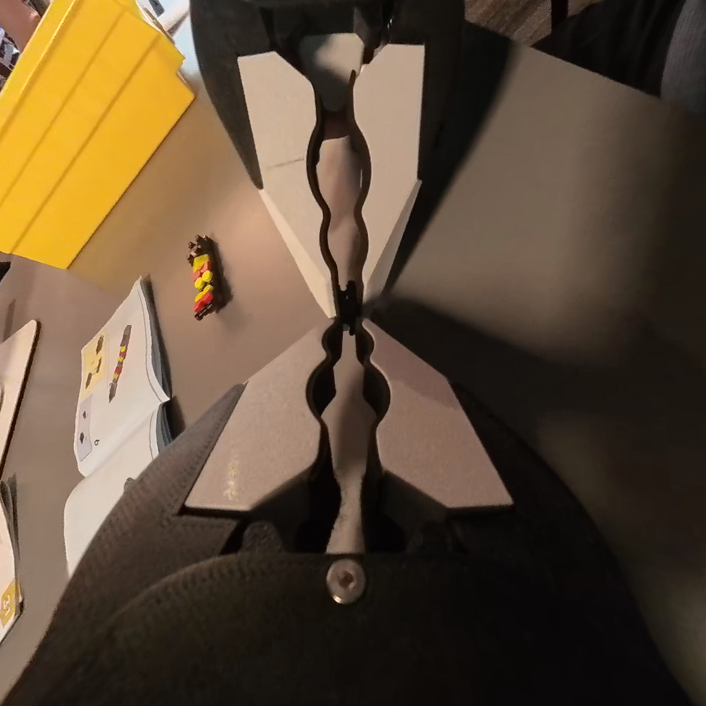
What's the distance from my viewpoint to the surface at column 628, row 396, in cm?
10.4cm
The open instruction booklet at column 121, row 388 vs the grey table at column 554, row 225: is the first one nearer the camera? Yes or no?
no
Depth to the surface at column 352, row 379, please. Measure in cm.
15.7cm
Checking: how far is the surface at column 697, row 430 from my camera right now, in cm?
9.4cm
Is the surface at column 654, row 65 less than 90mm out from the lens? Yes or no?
no
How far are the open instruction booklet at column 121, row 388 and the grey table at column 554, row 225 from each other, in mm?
287mm
